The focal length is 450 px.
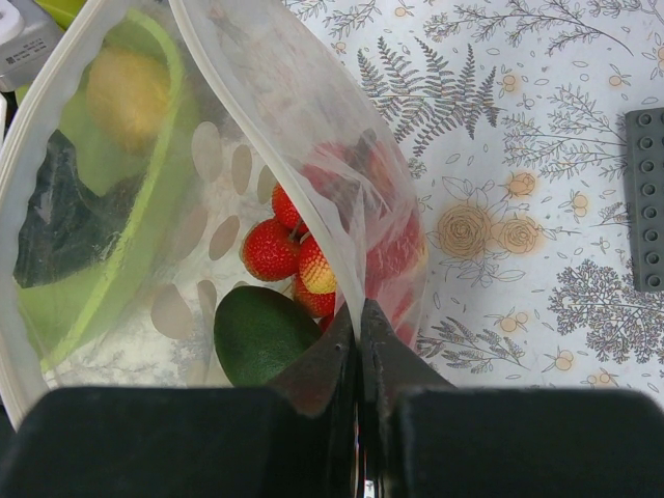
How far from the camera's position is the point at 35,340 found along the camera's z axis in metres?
0.162

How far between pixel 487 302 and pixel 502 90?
0.166m

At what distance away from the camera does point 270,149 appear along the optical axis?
120 millimetres

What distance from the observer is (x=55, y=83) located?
0.138 m

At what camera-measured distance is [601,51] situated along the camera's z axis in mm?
330

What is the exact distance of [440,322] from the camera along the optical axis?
336mm

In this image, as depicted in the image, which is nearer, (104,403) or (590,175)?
(104,403)

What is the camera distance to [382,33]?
368mm

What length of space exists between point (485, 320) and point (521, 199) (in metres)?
0.096

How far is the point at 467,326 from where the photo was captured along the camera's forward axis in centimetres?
33.2

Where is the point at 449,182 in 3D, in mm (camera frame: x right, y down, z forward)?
(92, -52, 345)

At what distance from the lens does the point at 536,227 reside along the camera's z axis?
12.91 inches

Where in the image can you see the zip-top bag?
(127, 270)

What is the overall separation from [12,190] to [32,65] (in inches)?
5.46

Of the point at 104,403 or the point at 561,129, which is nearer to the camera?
the point at 104,403

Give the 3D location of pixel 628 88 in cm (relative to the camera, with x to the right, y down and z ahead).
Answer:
(22.5, -12.2, 32.3)

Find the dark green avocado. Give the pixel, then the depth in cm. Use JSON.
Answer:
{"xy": [261, 334], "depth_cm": 25.2}

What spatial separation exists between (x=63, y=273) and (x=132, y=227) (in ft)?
0.117

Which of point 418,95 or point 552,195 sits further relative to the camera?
point 418,95
